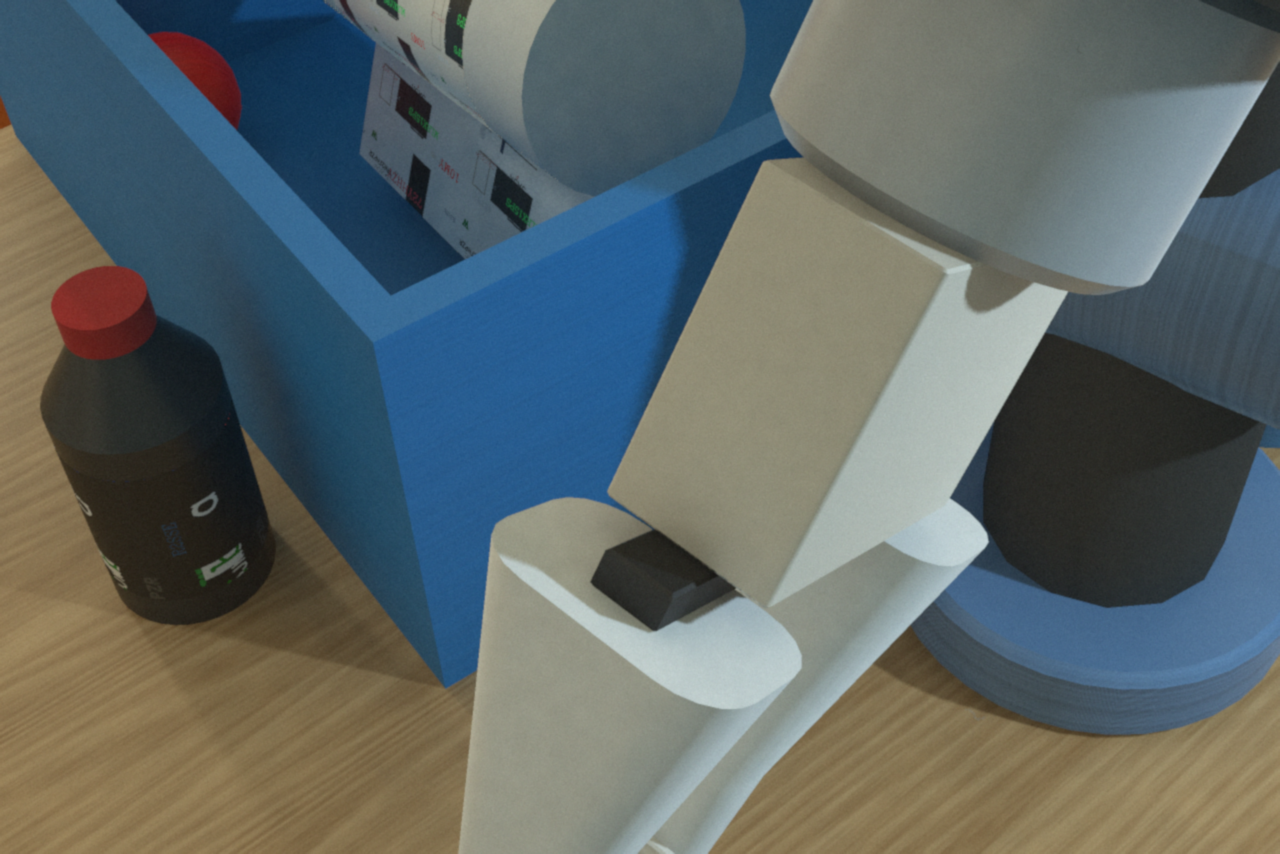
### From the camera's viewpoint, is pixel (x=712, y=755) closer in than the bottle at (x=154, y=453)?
Yes

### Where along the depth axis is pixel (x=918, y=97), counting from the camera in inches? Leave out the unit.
7.6

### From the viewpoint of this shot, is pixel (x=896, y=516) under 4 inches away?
No

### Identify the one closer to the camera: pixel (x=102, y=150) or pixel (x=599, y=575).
pixel (x=599, y=575)

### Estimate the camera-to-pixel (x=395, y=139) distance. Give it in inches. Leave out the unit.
28.7

